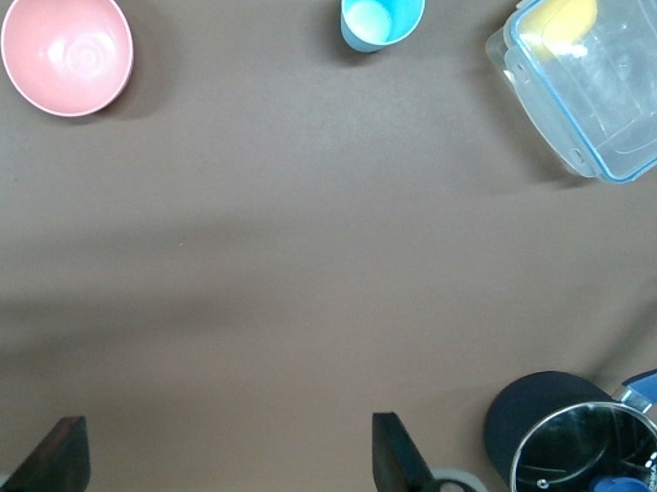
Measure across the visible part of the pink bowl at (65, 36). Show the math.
Physical size ≈ 13.5 cm
Edge pixels: (20, 92), (113, 0)
Apparent size = √((113 - 20)² + (92 - 0)²) = 131 px
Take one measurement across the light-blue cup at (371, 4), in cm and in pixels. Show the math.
Physical size ≈ 8.6 cm
Edge pixels: (341, 4), (424, 4)
Apparent size = 424 - 341 = 83 px
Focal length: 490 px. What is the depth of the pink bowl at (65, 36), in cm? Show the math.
Distance = focal length · physical size / apparent size = 490 · 13.5 / 131 = 50.5 cm
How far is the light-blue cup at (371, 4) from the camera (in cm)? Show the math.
Distance = focal length · physical size / apparent size = 490 · 8.6 / 83 = 50.8 cm
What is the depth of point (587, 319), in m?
0.572
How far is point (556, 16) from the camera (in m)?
0.468
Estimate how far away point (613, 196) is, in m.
0.546
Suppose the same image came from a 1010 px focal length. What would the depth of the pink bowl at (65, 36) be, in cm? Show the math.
Distance = focal length · physical size / apparent size = 1010 · 13.5 / 131 = 104.1 cm
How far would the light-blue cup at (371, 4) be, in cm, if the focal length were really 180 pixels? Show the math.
Distance = focal length · physical size / apparent size = 180 · 8.6 / 83 = 18.7 cm
